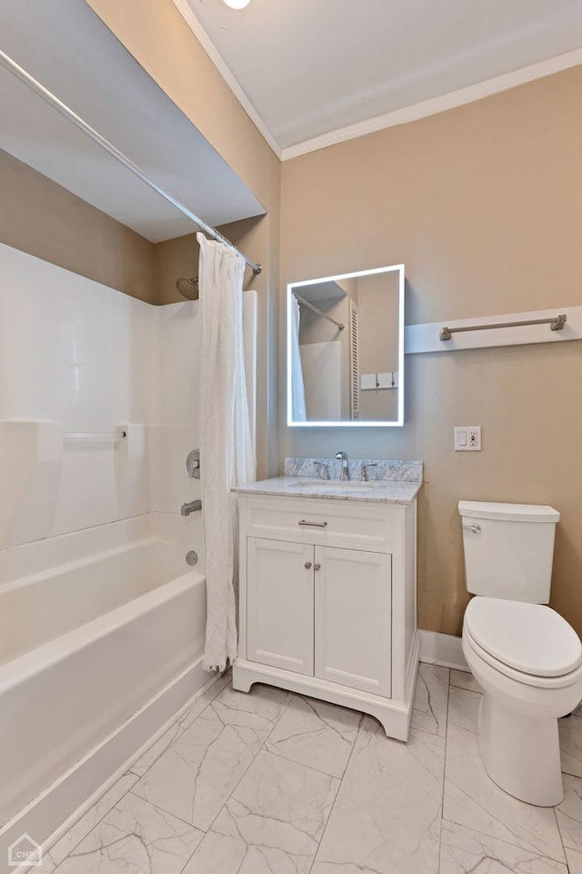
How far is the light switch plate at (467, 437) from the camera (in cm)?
169.1
